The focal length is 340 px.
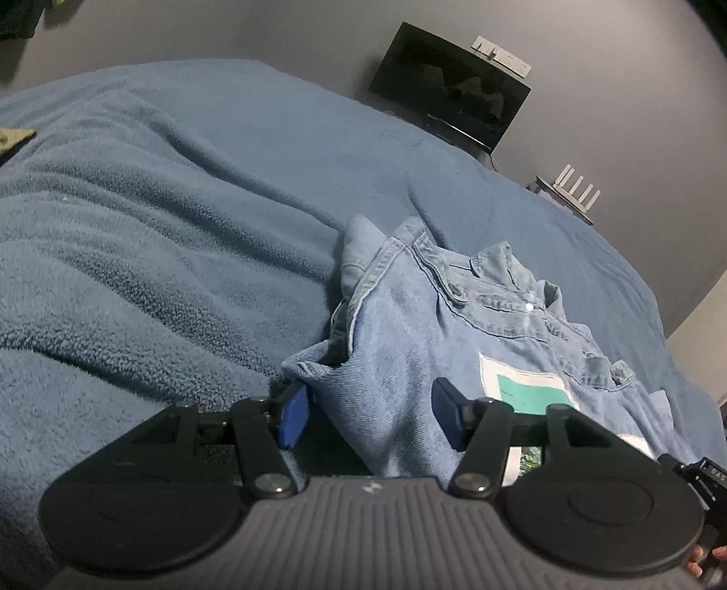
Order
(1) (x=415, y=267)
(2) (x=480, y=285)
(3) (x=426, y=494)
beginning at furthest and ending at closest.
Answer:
(2) (x=480, y=285)
(1) (x=415, y=267)
(3) (x=426, y=494)

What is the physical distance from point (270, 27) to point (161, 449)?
2.500 meters

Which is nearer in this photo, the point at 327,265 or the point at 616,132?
the point at 327,265

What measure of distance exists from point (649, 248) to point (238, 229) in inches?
110.03

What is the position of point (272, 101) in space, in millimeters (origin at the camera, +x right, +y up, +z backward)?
(-225, 451, -634)

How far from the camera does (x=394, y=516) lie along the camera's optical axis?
0.052m

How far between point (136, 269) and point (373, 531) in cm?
21.7

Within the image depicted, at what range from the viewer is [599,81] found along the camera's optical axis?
4.750ft

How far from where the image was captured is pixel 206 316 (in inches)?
8.39

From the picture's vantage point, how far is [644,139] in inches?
60.78

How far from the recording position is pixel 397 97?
5.619 feet

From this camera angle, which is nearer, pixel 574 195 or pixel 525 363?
pixel 525 363

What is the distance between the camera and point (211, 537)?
42 millimetres

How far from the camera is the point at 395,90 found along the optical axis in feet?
5.532

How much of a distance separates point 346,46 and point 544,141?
4.488 feet

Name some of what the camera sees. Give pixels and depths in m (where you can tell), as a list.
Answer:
- pale denim jacket [455,327]: 0.313 m
- blue blanket [159,218]

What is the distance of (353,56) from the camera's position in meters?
1.680

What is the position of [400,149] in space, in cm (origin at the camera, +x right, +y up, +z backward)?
(6.0, 36.6, -74.3)
